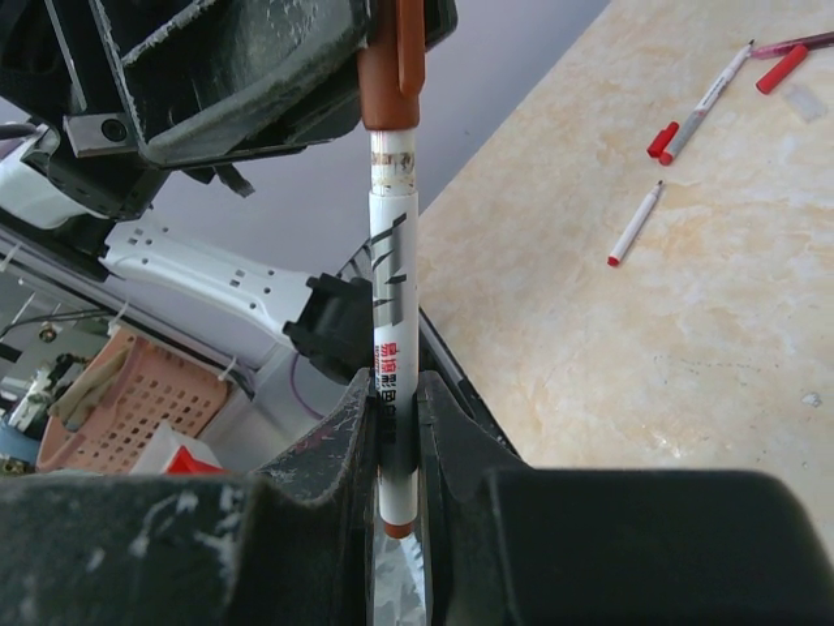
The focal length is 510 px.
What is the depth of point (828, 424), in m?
0.278
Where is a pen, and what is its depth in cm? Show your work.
Position in the image: (731, 71)
Edges: (663, 163), (752, 41)
Apparent span = sqrt((752 - 663)^2 + (163 - 41)^2) = 151 px
True span: about 13.5 cm
Distance = focal length * true span / apparent span = 510 * 13.5 / 151 = 45.6 cm
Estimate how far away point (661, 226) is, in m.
0.422
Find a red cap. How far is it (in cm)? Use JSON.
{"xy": [791, 59], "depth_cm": 40.3}
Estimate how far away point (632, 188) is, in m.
0.465
